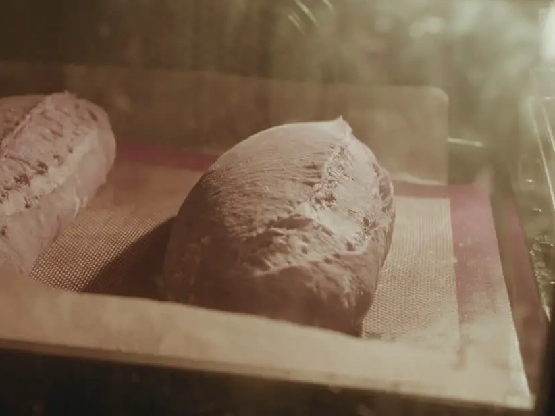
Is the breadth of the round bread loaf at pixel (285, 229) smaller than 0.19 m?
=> Yes
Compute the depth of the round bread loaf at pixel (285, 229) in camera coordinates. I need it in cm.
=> Looks like 61.9 cm.
